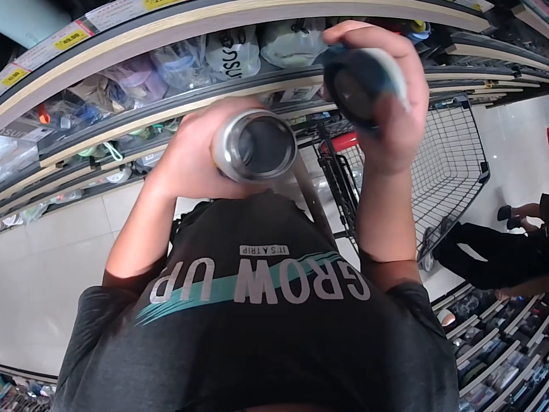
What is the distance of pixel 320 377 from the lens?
15.7cm

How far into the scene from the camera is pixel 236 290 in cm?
22.6

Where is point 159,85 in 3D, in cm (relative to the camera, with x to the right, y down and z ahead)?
(-21.9, -23.7, 43.2)

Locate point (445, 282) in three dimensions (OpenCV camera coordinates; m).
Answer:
(1.432, 0.622, 1.724)

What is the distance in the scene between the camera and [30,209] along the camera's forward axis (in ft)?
3.355

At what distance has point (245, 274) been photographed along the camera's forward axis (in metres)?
0.248

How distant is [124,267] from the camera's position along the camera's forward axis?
29.9 cm

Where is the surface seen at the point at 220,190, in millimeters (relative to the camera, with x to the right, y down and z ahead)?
(-54, -15, 252)

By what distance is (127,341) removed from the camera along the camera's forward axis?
0.170 m

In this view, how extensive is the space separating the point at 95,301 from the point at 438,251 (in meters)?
1.871

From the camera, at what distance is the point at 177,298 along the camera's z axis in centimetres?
20.4

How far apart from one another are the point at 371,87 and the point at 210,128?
0.464 ft

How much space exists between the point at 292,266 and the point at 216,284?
81 millimetres

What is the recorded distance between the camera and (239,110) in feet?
0.705

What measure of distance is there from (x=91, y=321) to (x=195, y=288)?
0.141 m

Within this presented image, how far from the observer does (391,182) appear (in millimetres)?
236
